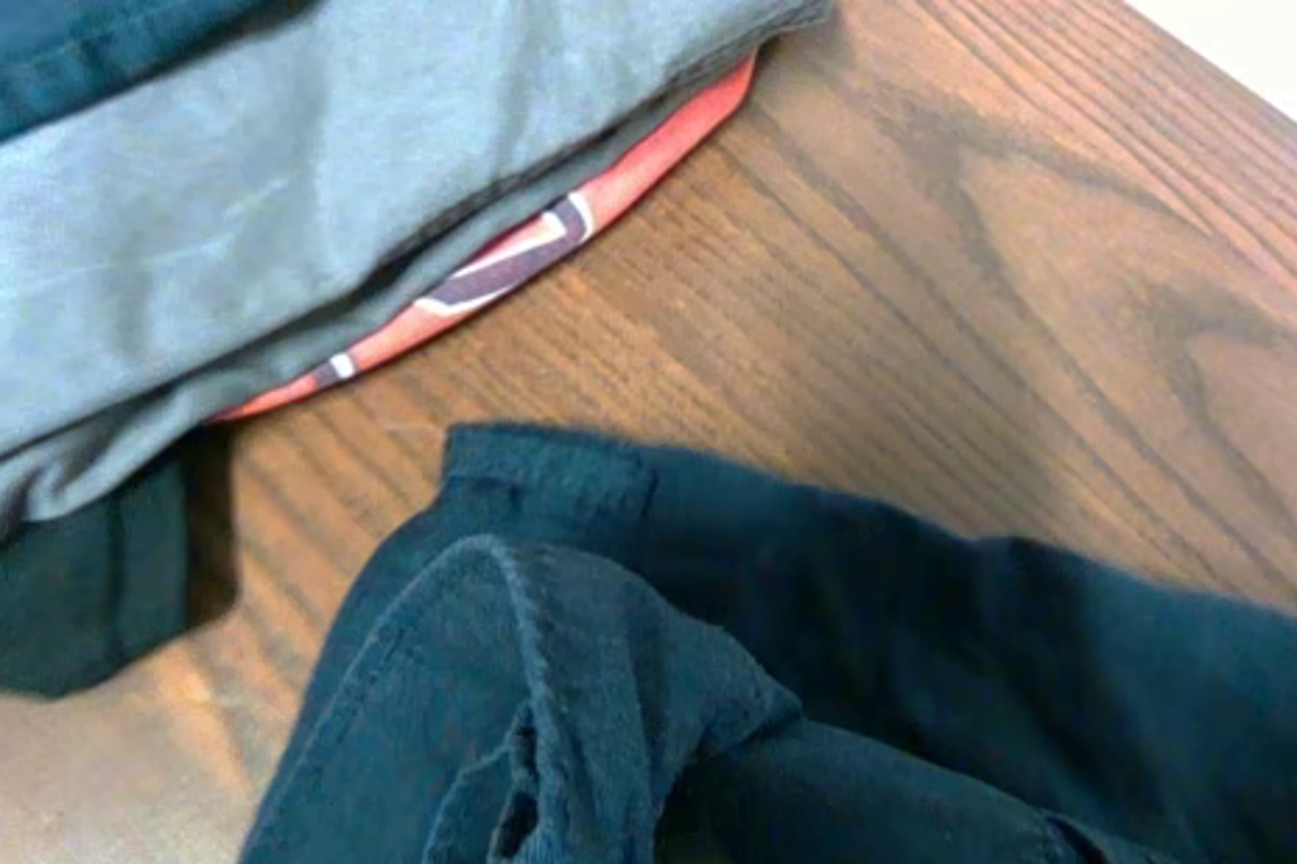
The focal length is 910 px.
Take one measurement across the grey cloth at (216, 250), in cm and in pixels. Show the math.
True size ≈ 6.9 cm
Edge pixels: (135, 91), (284, 382)
Size in the image = √((284 − 135)² + (382 − 91)²) = 327 px
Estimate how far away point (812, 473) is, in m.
0.226
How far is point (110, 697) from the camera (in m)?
0.188
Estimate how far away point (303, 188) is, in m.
0.197
